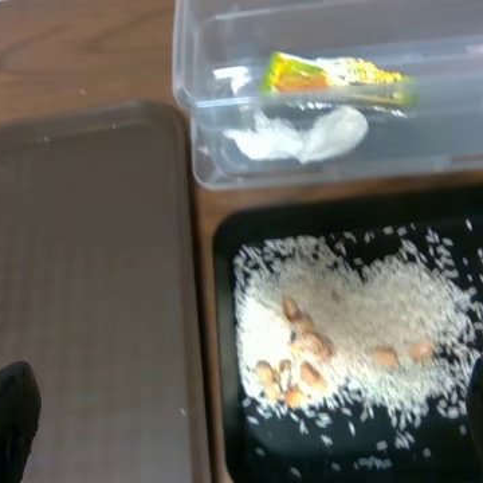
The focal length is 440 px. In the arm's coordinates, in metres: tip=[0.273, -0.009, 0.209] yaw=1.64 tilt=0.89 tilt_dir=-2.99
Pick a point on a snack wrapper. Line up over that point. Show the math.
Snack wrapper: pixel (297, 74)
Spot straight below the gripper: (280, 435)
Offset right in the picture ≈ 0.026 m
Offset up in the picture ≈ 0.293 m
Picture right, in the arm's axes = (cos(yaw), sin(yaw)) = (cos(1.64), sin(1.64)) = (-0.069, 0.998)
Picture up, in the arm's axes = (-sin(yaw), cos(yaw)) = (-0.998, -0.069)
Move = offset right · picture right + offset up · picture up = 0.026 · (-0.069, 0.998) + 0.293 · (-0.998, -0.069) = (-0.294, 0.006) m
Target = tip + move = (0.273, -0.009) + (-0.294, 0.006) = (-0.021, -0.003) m
Distance to move = √((-0.294)² + 0.006²) = 0.294 m
Lined up before the move (within 0.02 m)? 0.294 ≥ 0.02, so no
